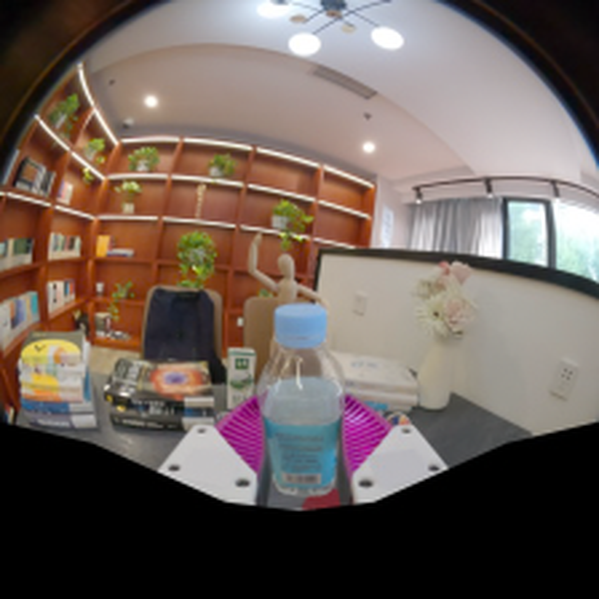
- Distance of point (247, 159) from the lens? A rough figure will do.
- 7 feet
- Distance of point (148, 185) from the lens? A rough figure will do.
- 6 feet
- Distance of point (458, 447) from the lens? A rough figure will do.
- 1 foot
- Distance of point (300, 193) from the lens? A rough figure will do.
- 8 feet
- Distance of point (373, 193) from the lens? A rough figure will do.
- 9 feet
